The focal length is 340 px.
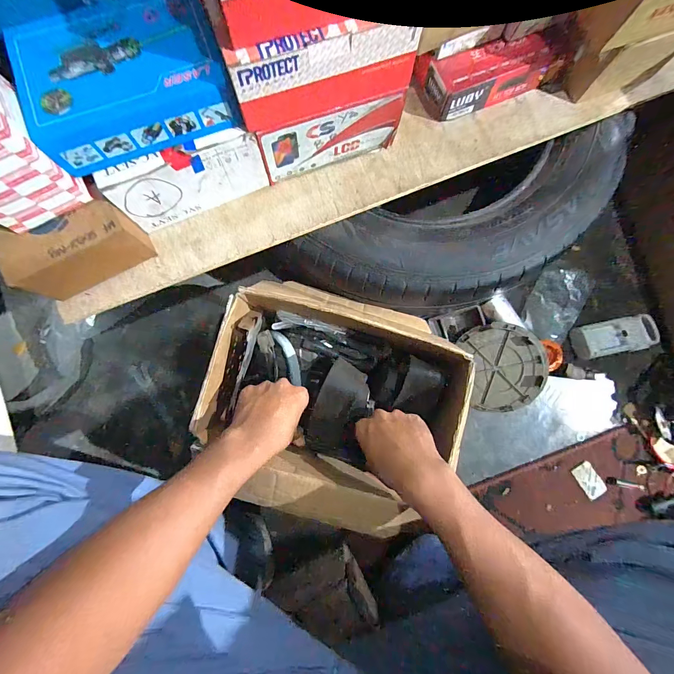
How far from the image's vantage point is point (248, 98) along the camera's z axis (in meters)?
0.316

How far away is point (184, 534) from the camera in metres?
0.291

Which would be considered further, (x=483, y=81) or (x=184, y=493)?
(x=483, y=81)

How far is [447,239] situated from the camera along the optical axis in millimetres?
463

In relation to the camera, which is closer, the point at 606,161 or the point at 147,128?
the point at 147,128

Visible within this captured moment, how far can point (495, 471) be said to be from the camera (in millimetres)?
624

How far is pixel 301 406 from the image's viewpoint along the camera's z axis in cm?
42.4

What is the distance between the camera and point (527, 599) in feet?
0.900

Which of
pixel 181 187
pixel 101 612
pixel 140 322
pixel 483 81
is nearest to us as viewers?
pixel 101 612

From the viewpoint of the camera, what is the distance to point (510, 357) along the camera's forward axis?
60.4 cm

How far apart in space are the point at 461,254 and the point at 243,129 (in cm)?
30.2

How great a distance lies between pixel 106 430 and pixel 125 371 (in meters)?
0.109

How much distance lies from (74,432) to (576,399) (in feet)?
3.017

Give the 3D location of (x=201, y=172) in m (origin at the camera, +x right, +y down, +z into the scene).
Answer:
(-0.154, -0.186, 0.382)

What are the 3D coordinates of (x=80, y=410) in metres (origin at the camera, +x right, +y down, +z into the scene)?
(-0.462, 0.133, 0.608)

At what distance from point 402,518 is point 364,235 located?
369mm

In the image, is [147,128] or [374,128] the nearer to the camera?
[147,128]

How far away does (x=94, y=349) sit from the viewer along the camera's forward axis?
24.28 inches

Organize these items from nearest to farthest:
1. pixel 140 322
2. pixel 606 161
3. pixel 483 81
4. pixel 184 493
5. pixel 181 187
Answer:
1. pixel 184 493
2. pixel 181 187
3. pixel 483 81
4. pixel 606 161
5. pixel 140 322

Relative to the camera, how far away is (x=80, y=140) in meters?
0.313

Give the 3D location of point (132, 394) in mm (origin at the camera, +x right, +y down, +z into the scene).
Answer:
(-378, 107, 622)

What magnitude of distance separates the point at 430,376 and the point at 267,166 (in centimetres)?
33.2

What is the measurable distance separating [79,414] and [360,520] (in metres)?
0.531
